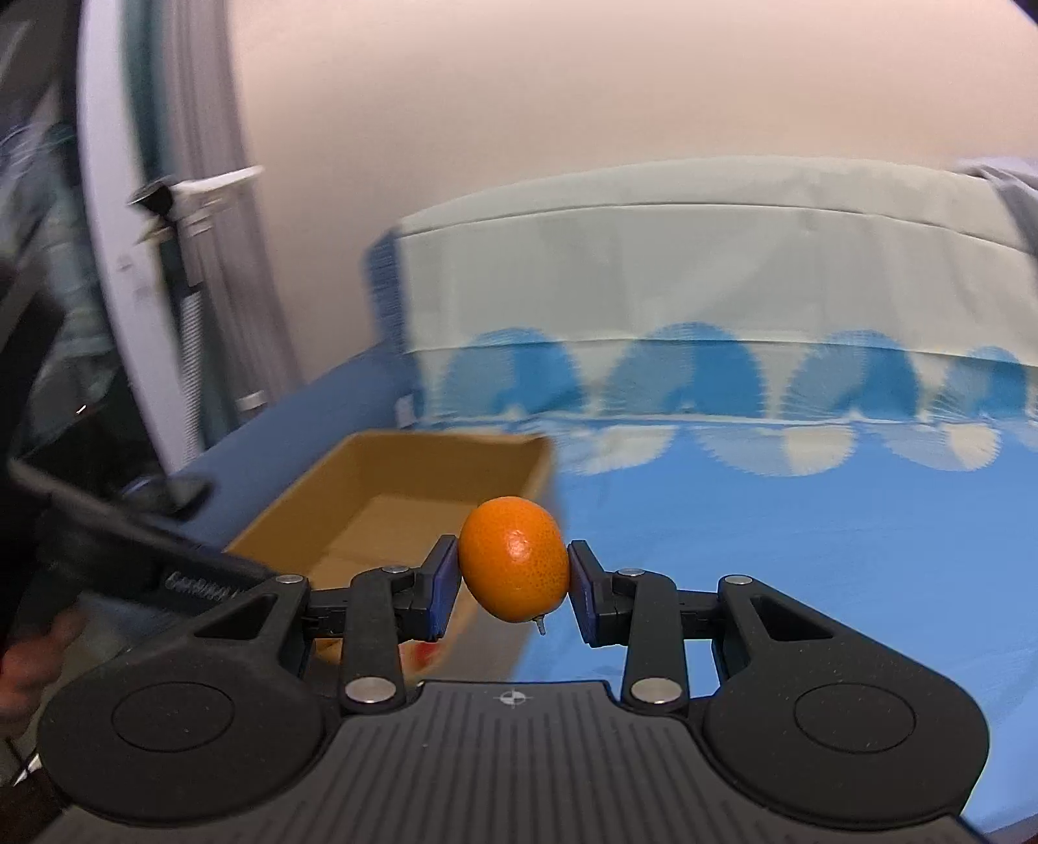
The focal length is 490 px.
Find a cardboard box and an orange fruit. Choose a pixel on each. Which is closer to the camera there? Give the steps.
Cardboard box: pixel (376, 502), depth: about 65.4 cm
Orange fruit: pixel (513, 561), depth: about 12.5 cm
Compare the depths: 12.5 < 65.4
Closer to the camera: orange fruit
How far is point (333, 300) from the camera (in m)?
1.113
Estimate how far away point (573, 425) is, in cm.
80.2
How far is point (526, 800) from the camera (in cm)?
3.9
